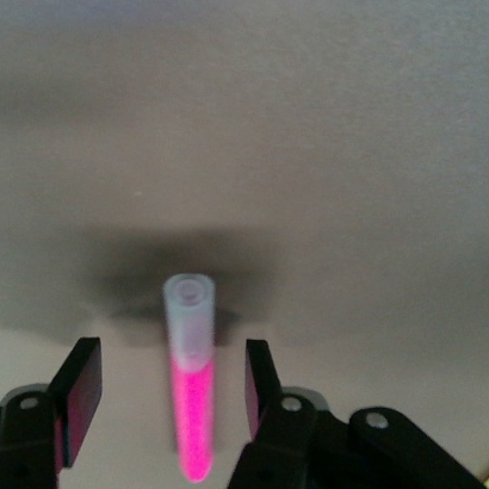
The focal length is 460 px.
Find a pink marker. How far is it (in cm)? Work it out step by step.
Pixel: (191, 394)
Edges: (171, 378), (214, 378)
Span in the image = 214 - 171 = 43 px
True span ≈ 1.6 cm
Distance = focal length · true span / span in the image = 460 · 1.6 / 43 = 17.1 cm
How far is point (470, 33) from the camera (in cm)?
10.3
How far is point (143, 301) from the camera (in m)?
0.161
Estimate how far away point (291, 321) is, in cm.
16.7
